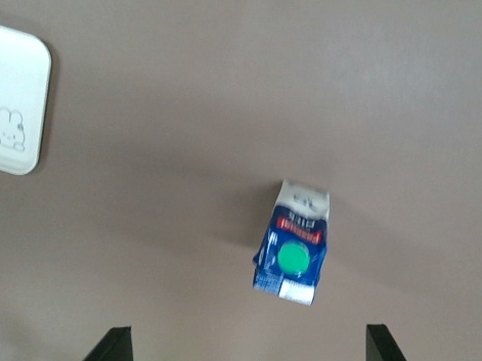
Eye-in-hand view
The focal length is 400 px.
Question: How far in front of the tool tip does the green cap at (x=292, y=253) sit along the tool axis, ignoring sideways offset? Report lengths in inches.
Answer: 11 in

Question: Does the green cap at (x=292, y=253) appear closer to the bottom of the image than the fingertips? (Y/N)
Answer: N

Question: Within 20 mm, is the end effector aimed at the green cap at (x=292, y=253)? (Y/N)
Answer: N

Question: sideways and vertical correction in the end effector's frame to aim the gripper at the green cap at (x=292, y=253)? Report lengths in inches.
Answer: 1 in to the right, 2 in down

